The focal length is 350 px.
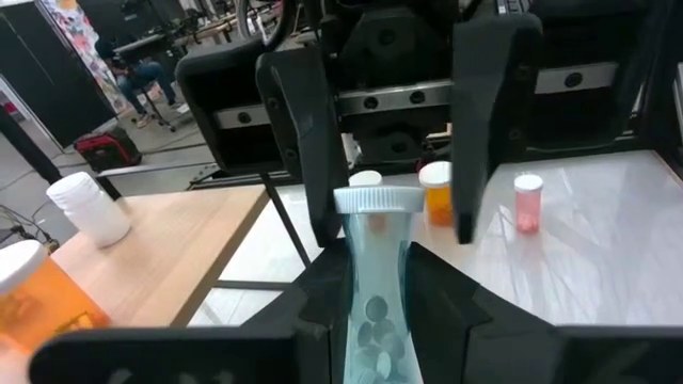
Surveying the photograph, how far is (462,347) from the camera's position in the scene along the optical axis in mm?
64

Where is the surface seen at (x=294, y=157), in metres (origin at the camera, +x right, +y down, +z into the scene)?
(-0.023, -0.017, 0.154)

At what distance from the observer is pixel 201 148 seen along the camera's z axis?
3.192 metres

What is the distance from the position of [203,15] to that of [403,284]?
4.814 metres

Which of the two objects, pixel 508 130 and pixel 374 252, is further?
pixel 508 130

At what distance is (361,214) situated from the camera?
0.098 metres

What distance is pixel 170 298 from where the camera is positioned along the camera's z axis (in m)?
0.227

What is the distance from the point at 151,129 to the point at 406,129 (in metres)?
4.680

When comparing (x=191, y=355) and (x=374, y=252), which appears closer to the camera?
(x=191, y=355)

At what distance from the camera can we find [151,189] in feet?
9.157

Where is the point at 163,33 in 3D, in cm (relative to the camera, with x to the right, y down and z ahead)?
(-187.6, -167.9, 355.2)

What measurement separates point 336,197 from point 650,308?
0.329m

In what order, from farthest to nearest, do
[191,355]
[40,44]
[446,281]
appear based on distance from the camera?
[40,44] > [446,281] > [191,355]

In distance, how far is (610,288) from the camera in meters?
0.306

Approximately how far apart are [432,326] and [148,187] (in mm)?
3213

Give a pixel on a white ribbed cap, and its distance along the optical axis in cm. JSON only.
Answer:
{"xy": [376, 200], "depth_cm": 9.6}

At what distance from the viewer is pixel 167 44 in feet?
11.763

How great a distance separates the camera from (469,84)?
0.120 metres
